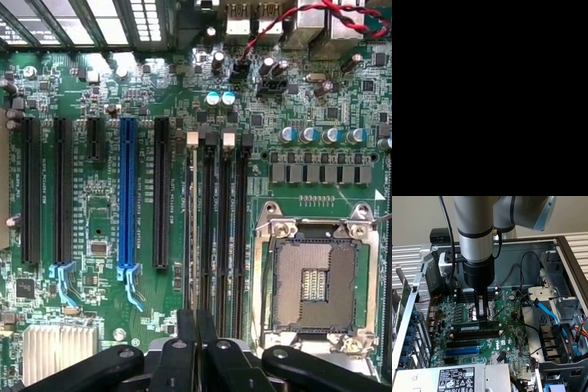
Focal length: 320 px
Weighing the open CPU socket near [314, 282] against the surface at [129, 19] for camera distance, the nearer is the surface at [129, 19].
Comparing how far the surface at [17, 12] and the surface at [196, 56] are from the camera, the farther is the surface at [196, 56].
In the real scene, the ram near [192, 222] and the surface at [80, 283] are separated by 8 cm, point to point.
